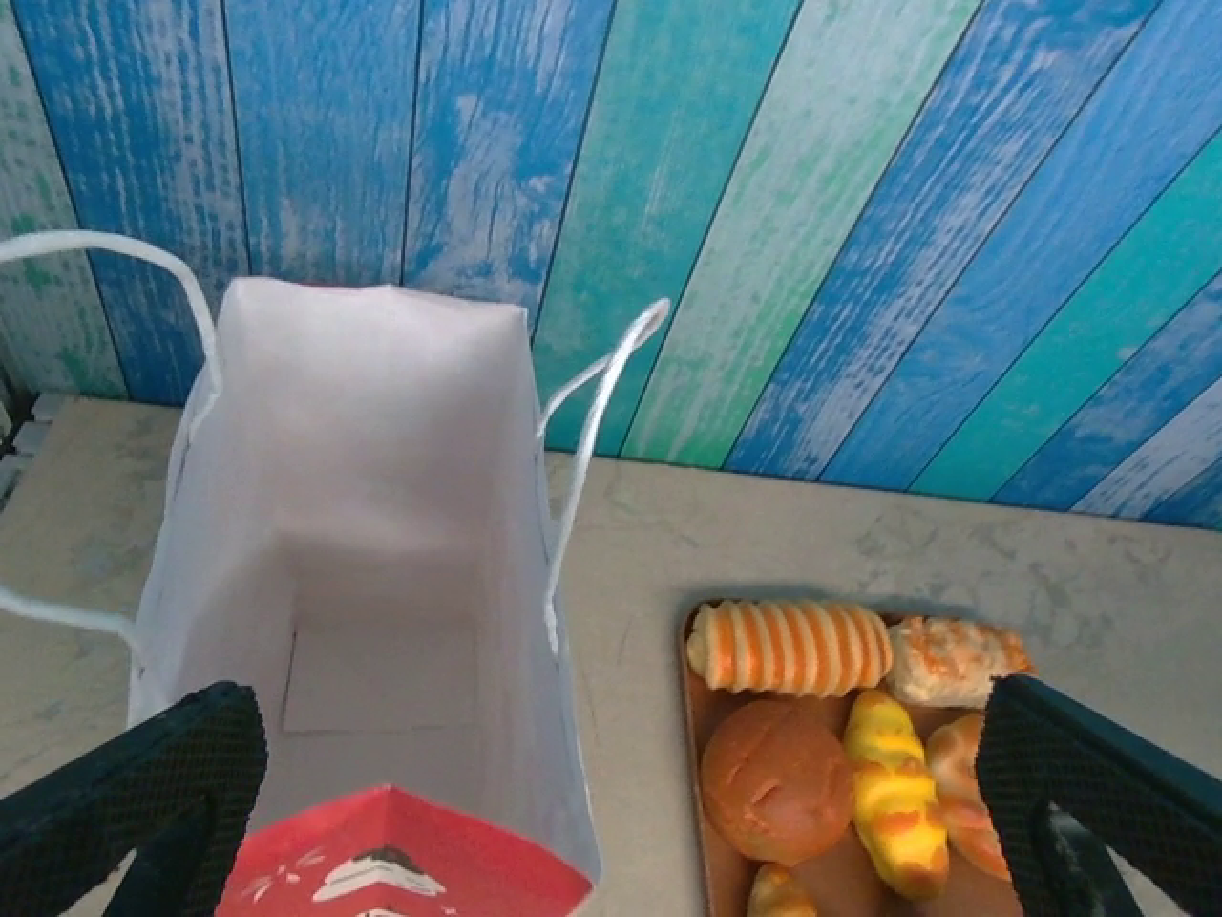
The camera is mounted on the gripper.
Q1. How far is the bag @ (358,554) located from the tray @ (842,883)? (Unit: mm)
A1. 348

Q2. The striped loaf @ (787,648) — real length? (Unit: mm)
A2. 146

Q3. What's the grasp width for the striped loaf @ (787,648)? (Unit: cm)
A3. 6.1

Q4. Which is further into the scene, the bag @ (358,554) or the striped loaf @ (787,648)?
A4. striped loaf

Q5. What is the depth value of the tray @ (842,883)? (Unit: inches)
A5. 17.5

